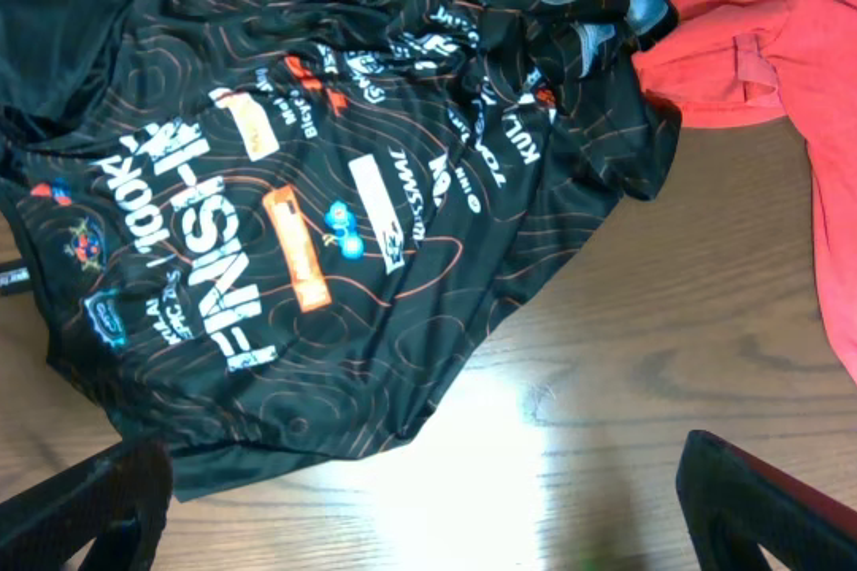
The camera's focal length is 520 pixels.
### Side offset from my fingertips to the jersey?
10.3 cm left to line up with the jersey.

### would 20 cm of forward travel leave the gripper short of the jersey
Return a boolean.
true

